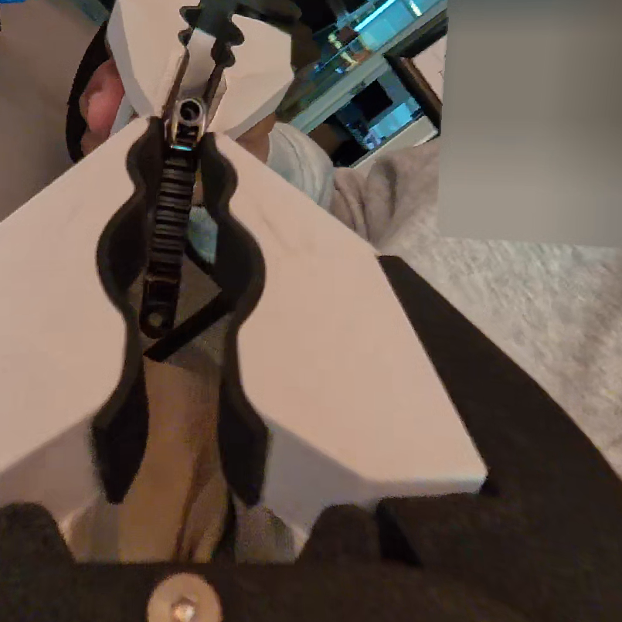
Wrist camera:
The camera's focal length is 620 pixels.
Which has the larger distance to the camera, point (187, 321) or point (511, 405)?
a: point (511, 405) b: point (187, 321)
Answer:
b: point (187, 321)
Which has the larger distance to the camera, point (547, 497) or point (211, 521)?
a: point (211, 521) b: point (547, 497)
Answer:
a: point (211, 521)
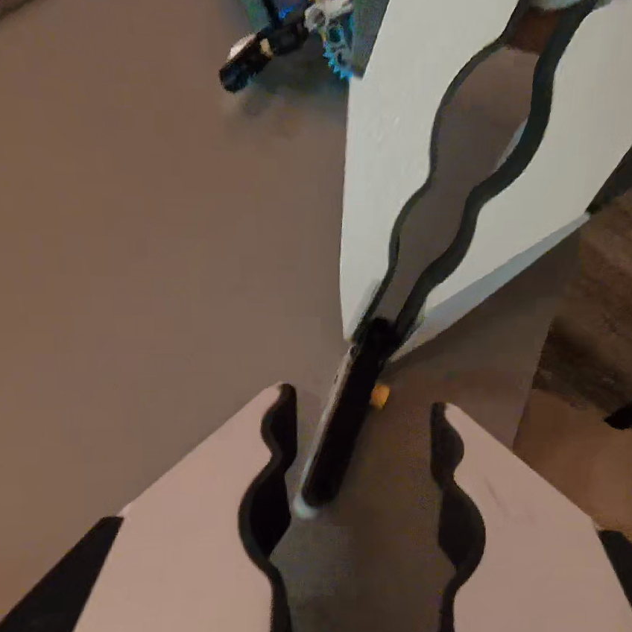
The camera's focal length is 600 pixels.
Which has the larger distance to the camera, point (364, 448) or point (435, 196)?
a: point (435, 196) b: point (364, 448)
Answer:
a: point (435, 196)
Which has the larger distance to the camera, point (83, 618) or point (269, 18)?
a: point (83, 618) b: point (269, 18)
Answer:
b: point (269, 18)
